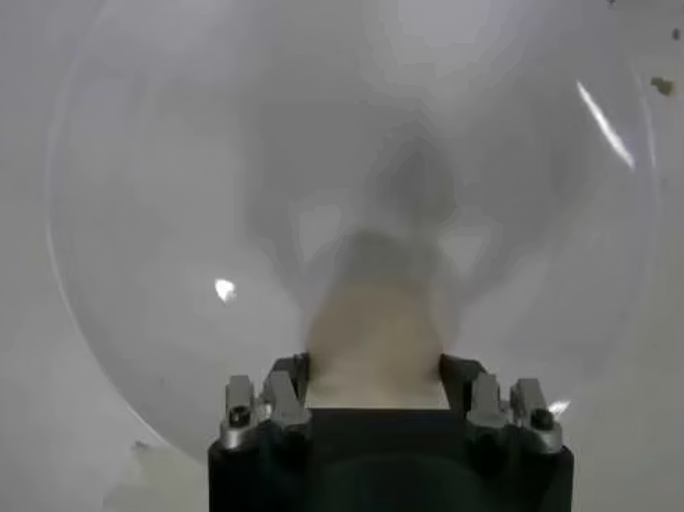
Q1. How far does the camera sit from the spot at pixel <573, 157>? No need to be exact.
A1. 26 centimetres

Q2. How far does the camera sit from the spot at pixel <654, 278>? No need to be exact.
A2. 28 centimetres

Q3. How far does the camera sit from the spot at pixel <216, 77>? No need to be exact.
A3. 24 centimetres

